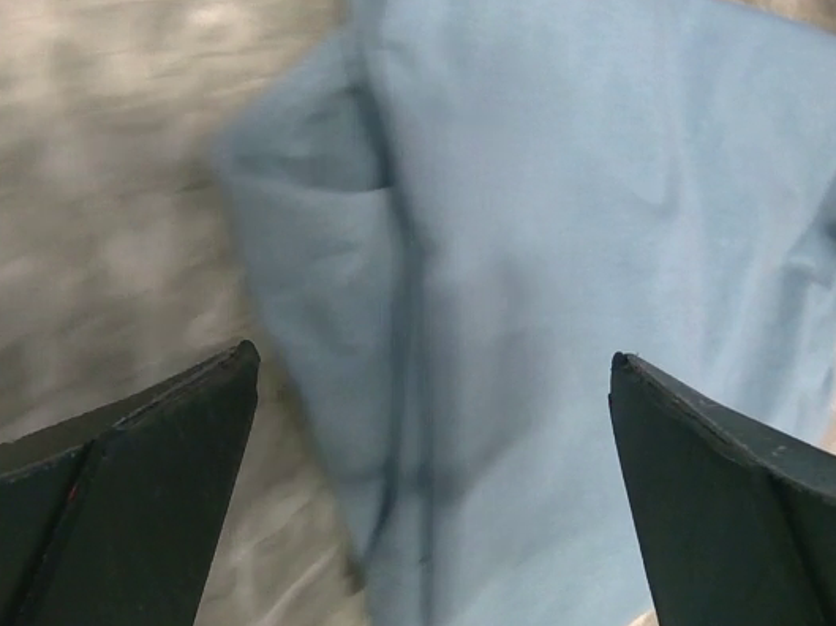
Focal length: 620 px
The blue cloth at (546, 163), relative to the gripper: left side or right side? Answer: Right.
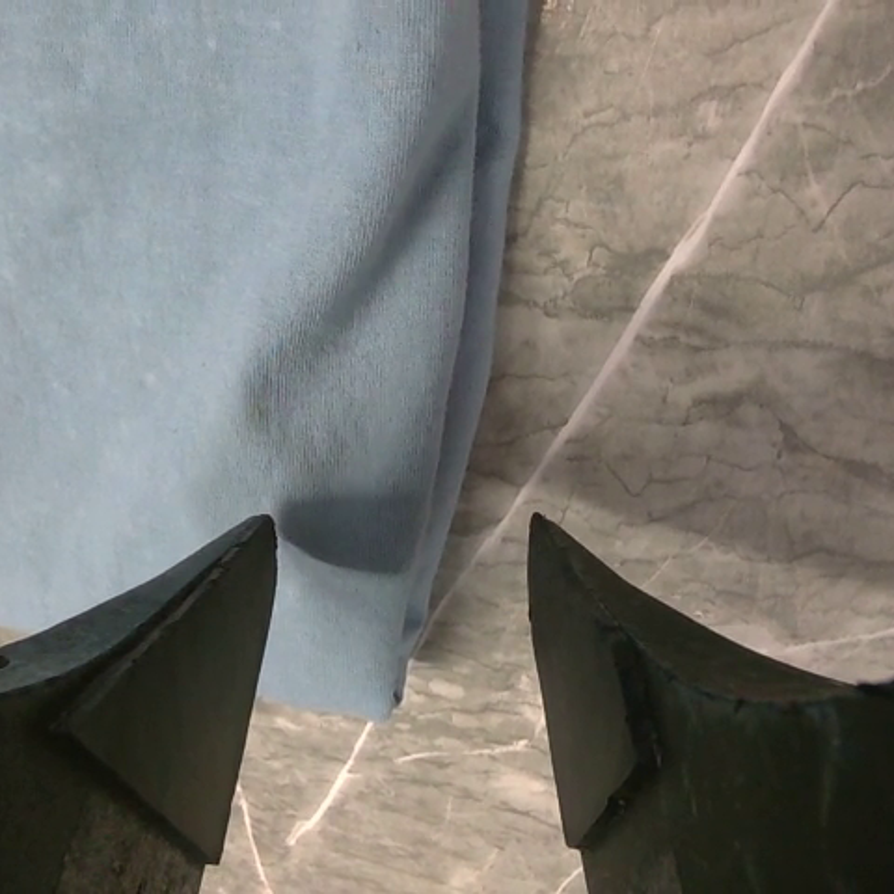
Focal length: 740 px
The blue cloth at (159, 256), relative to the gripper: left side or right side? Answer: Left.
